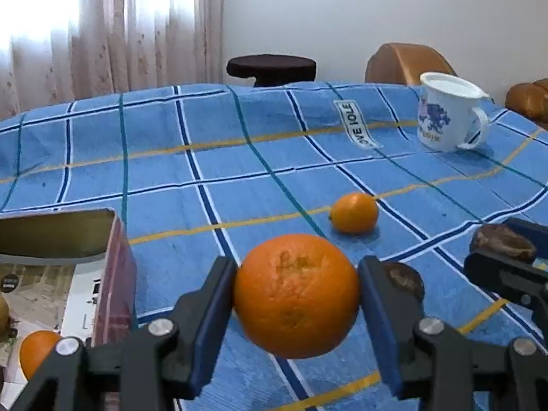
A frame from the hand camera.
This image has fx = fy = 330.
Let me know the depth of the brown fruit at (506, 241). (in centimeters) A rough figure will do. 14 centimeters
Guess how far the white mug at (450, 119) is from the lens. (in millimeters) 411 millimeters
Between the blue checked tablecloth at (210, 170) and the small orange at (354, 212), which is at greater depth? the blue checked tablecloth
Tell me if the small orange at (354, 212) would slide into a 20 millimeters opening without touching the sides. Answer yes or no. no
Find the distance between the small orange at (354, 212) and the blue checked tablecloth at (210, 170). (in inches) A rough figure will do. 7 inches
